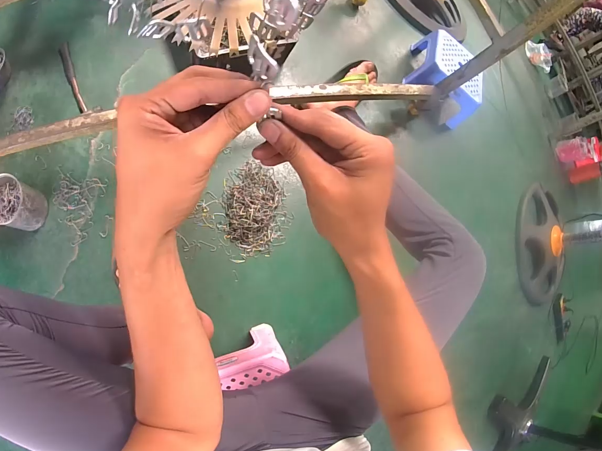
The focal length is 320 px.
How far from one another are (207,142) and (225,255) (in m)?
0.515

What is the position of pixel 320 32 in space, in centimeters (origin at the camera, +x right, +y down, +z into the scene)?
(8.6, -56.5, 83.4)

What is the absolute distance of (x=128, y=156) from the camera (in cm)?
17.6

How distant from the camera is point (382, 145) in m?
0.232

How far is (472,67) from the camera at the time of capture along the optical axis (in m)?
0.612

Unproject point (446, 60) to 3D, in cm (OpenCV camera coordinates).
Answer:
(47.1, -47.6, 81.1)

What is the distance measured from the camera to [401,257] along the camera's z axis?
625 millimetres

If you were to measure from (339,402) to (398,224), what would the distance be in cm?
35.3

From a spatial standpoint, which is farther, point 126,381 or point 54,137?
point 54,137

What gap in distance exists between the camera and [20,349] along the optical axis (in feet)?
0.637

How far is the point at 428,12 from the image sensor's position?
3.387 ft

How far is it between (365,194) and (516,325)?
1194 millimetres

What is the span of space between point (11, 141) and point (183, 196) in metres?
0.525

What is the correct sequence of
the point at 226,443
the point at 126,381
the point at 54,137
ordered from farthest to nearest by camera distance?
1. the point at 54,137
2. the point at 226,443
3. the point at 126,381

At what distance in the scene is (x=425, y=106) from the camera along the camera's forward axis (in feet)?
2.743

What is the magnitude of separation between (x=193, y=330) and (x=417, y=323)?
0.207 metres

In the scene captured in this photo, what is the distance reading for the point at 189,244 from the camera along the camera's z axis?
2.132 feet

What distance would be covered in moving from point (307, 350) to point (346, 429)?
12.04 inches

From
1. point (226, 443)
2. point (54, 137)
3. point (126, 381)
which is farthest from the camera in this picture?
point (54, 137)

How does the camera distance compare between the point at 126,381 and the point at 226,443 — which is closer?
the point at 126,381

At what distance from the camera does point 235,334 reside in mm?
664

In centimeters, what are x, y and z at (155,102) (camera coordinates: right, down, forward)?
(-8.9, -7.8, 17.6)
